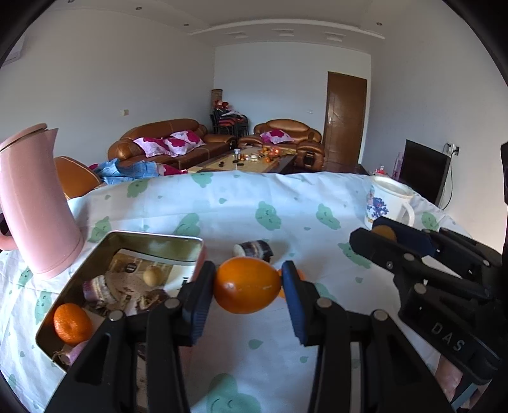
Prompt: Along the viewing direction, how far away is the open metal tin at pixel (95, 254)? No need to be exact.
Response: 0.19 m.

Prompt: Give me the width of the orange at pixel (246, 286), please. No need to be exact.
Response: 0.04 m.

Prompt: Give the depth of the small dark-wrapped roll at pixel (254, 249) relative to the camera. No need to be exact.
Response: 0.23 m.

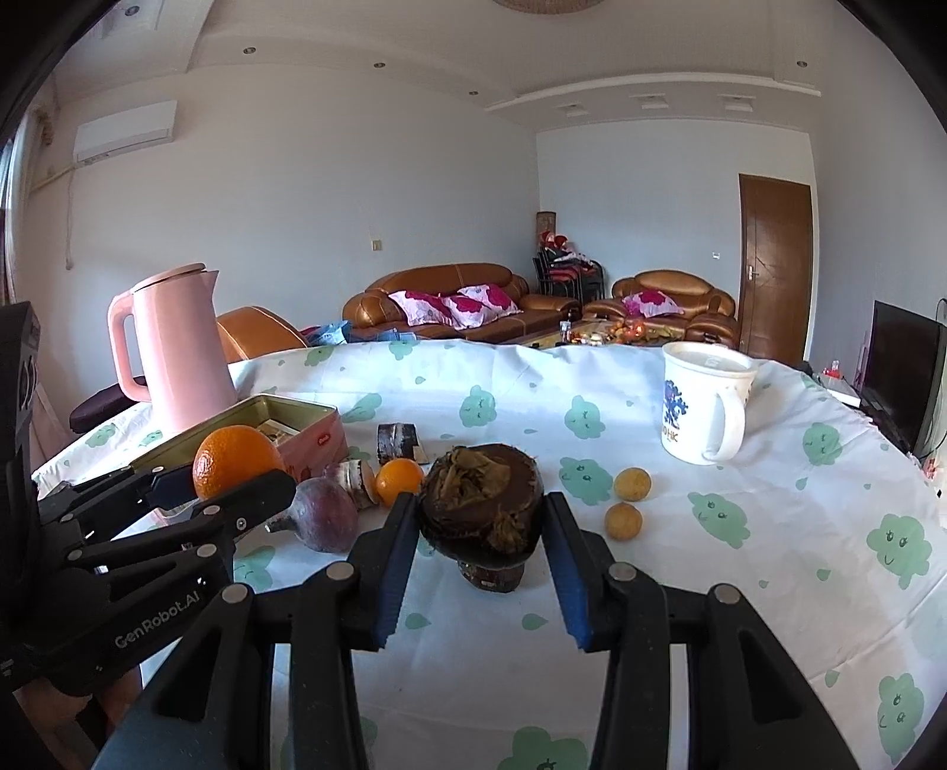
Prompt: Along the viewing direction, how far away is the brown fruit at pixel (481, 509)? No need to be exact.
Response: 0.11 m.

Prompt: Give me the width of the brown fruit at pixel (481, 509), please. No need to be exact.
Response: 0.04 m.

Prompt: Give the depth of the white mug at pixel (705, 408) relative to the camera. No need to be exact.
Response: 0.27 m.

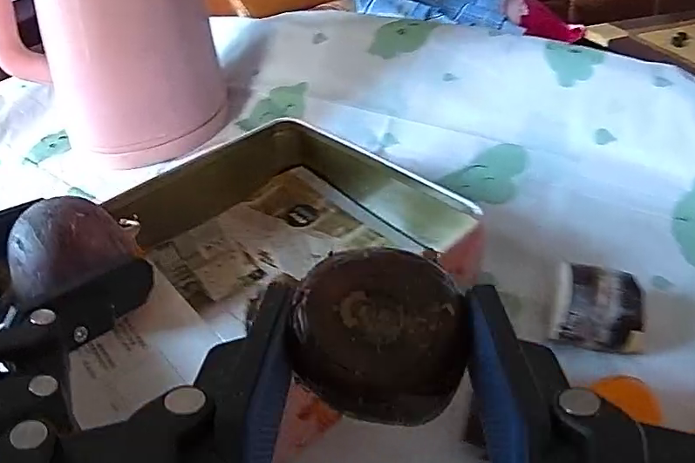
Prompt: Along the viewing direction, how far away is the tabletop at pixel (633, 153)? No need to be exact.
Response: 0.32 m.

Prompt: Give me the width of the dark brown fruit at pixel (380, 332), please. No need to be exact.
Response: 0.04 m.

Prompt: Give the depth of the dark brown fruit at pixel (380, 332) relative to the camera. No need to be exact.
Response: 0.10 m.

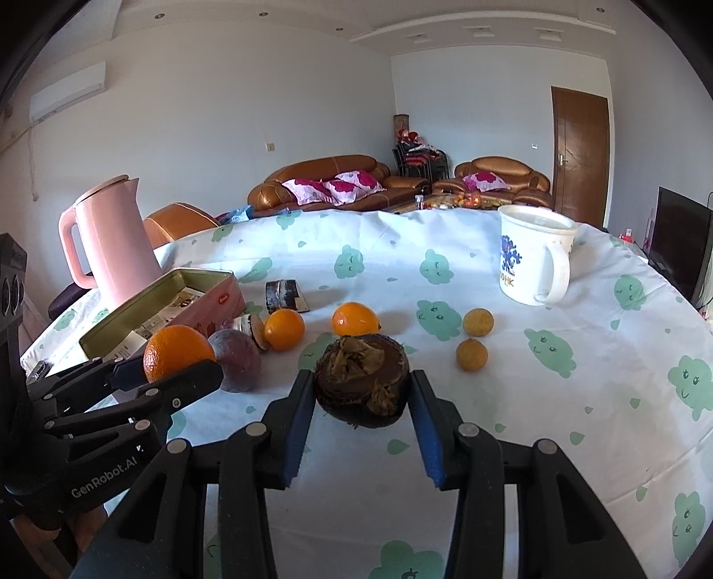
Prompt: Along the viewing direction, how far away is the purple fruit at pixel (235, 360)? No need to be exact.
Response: 0.19 m.

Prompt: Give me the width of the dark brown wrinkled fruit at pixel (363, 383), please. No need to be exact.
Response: 0.04 m.

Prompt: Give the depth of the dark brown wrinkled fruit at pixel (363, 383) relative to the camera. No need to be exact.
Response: 0.11 m.

